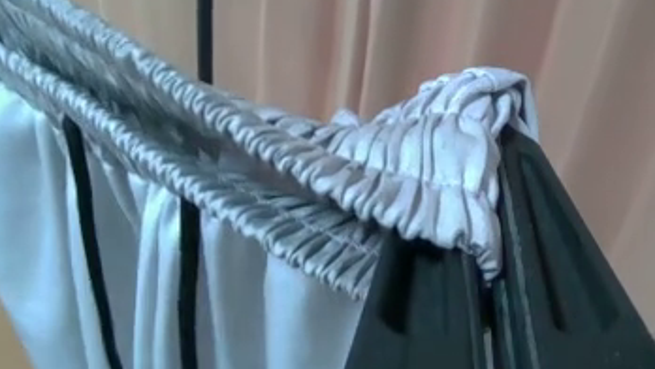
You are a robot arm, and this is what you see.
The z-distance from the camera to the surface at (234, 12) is 47 inches.
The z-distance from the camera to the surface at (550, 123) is 34 inches.
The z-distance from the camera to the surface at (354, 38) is 41 inches.
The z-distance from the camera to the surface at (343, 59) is 42 inches.
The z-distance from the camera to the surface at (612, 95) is 31 inches.
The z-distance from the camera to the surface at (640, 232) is 34 inches.
